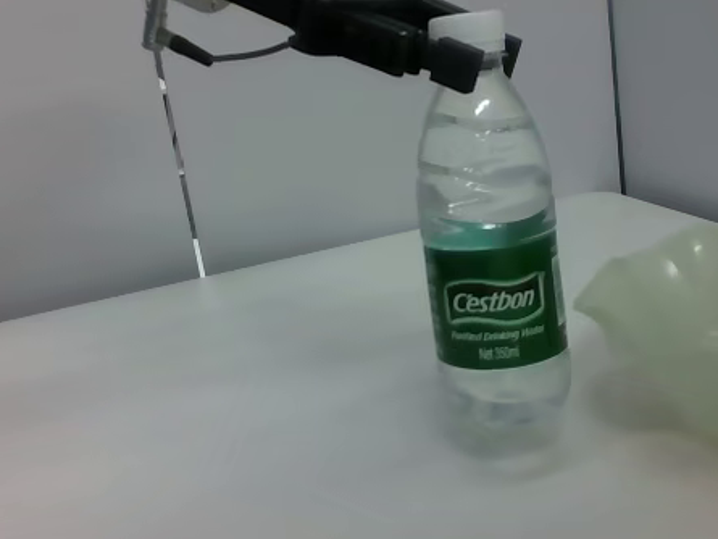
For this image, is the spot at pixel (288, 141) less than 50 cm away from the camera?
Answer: no
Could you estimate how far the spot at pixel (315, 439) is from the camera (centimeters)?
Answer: Its depth is about 50.8 cm.
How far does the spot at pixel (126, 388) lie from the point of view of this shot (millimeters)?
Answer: That's 618 mm.
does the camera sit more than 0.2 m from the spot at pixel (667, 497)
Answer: yes
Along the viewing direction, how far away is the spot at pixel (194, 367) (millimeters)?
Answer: It's 635 mm away.
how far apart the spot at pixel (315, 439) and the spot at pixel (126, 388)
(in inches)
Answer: My estimate is 6.5 in.
